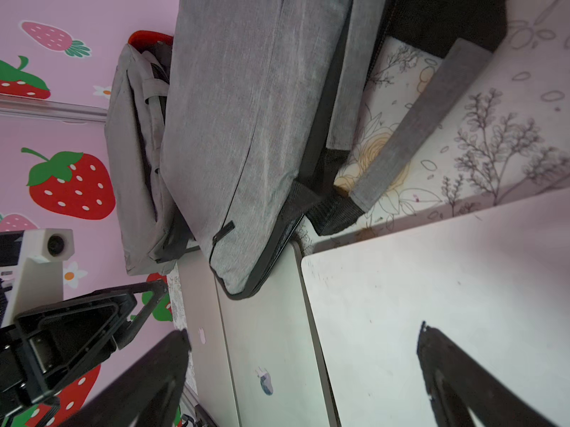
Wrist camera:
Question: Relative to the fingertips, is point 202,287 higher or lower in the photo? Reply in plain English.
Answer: In the photo, point 202,287 appears higher than the fingertips.

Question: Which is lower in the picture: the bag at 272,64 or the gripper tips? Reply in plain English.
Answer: In the picture, the gripper tips appear lower than the bag at 272,64.

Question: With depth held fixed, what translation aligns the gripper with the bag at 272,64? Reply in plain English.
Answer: 2.6cm left and 9.9cm up, then it's aligned.

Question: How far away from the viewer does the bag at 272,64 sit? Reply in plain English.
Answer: About 19.3cm.

